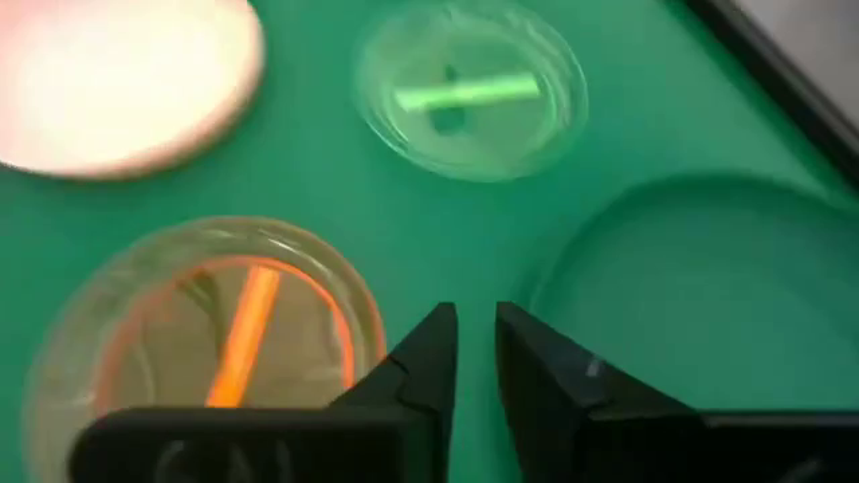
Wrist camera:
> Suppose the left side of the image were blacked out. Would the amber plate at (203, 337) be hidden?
yes
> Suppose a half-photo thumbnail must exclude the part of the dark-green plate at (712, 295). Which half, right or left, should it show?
left
